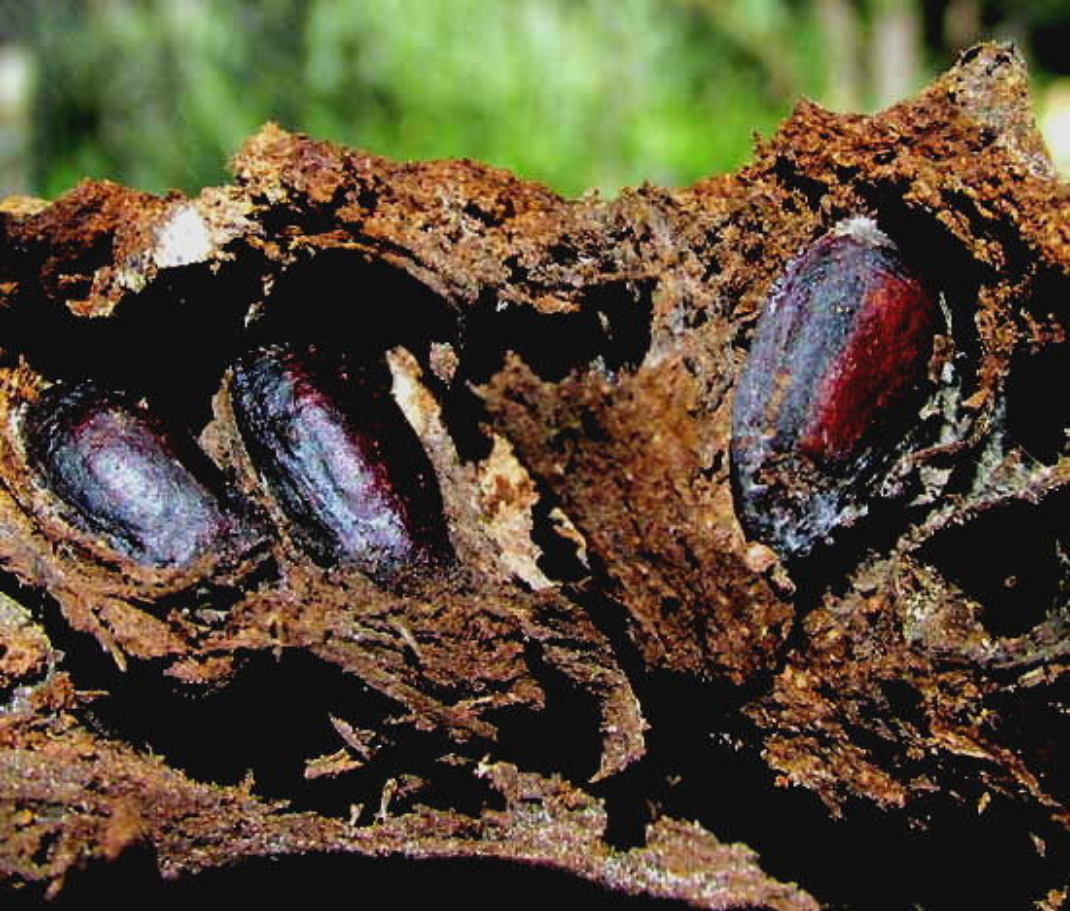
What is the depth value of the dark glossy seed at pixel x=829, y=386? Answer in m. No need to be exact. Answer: Approximately 0.06 metres.
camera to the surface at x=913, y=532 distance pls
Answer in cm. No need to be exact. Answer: Approximately 7 centimetres.
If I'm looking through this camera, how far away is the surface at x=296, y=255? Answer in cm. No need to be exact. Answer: Approximately 7 centimetres.
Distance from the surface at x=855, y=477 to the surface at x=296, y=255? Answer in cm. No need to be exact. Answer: Approximately 2 centimetres.
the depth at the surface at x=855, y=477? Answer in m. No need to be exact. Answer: Approximately 0.06 metres.
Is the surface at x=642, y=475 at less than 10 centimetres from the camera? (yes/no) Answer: Yes.
